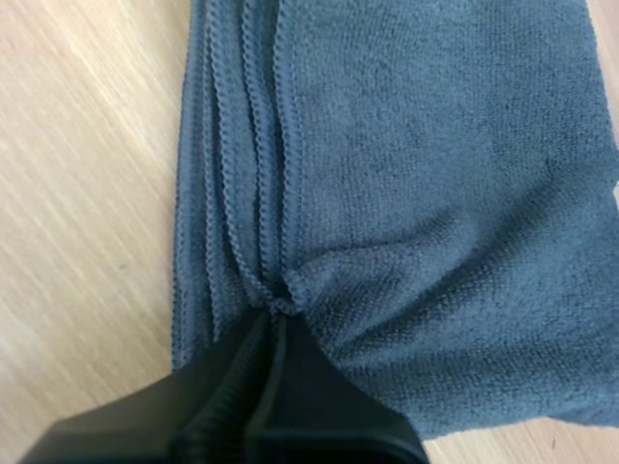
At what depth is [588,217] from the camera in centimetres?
15.2

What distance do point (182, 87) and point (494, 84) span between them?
0.13 metres

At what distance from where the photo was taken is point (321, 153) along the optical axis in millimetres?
131

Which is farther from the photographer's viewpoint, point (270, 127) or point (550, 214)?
point (550, 214)

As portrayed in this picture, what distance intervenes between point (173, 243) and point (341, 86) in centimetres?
8.0

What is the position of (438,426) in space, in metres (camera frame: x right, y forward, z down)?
(0.039, 0.119, 0.063)

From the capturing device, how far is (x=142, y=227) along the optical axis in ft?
0.36

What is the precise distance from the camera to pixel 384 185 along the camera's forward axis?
0.14 m

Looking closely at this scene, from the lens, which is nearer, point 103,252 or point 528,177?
point 103,252

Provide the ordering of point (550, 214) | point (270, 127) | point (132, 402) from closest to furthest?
point (132, 402) → point (270, 127) → point (550, 214)

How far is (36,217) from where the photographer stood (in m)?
0.10

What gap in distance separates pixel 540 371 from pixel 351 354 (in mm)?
66

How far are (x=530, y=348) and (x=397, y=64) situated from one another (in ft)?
0.38

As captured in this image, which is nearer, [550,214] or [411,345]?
[411,345]

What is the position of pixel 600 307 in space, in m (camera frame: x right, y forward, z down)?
(0.109, 0.142, 0.030)

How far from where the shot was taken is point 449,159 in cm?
15.1

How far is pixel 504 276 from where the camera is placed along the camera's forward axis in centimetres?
13.3

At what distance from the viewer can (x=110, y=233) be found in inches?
4.11

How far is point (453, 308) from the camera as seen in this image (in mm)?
127

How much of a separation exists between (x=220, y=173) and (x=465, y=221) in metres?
0.09

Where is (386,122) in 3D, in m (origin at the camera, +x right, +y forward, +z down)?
(0.026, 0.141, -0.041)

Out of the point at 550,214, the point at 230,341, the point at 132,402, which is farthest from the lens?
the point at 550,214
